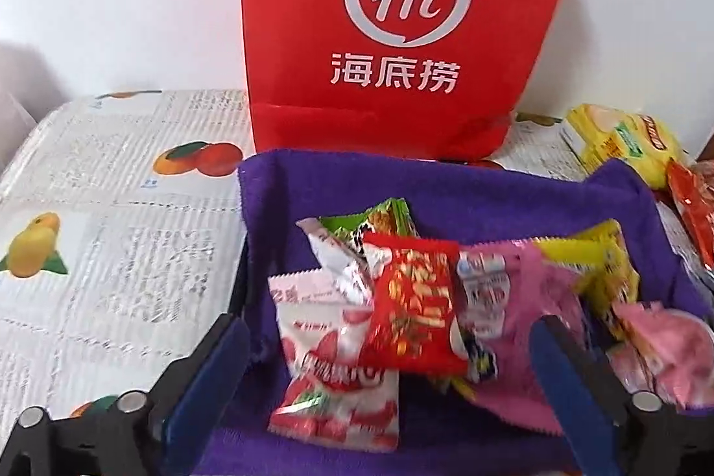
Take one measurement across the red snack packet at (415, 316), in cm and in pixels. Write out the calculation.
True span ~ 6.8 cm
Edge pixels: (414, 372), (417, 239)
Apparent span = sqrt((417 - 414)**2 + (372 - 239)**2) = 133 px
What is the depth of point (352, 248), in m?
0.229
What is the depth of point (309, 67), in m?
0.275
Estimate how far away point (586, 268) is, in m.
0.213
